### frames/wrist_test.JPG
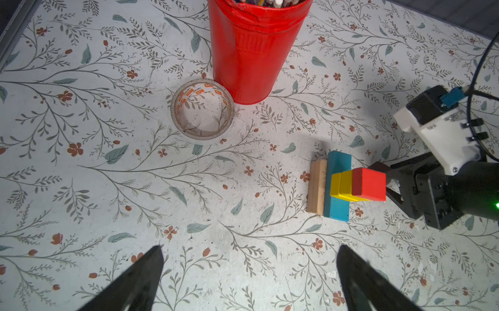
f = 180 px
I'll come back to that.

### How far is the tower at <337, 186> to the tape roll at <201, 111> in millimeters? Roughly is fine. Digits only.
222

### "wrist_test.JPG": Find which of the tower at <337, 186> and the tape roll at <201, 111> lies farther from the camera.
tape roll

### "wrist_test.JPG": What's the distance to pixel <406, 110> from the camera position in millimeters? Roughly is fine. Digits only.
219

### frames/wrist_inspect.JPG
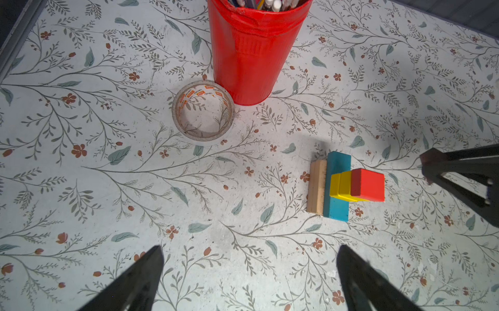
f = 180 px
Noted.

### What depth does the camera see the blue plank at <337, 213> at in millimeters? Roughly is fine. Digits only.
238

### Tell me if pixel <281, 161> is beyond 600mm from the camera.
nope

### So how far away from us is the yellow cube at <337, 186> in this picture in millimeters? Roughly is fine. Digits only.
231

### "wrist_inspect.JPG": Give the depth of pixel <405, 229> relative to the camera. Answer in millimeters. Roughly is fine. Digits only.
298

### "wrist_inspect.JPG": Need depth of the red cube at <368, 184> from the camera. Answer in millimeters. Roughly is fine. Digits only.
195

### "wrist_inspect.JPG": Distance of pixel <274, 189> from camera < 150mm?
nope

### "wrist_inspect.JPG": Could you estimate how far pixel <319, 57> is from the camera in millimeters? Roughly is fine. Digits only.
346

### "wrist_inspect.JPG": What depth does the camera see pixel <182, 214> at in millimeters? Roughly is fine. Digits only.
247

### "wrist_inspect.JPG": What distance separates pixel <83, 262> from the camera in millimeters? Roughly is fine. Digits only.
216

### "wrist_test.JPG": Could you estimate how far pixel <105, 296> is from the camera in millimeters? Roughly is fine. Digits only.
62

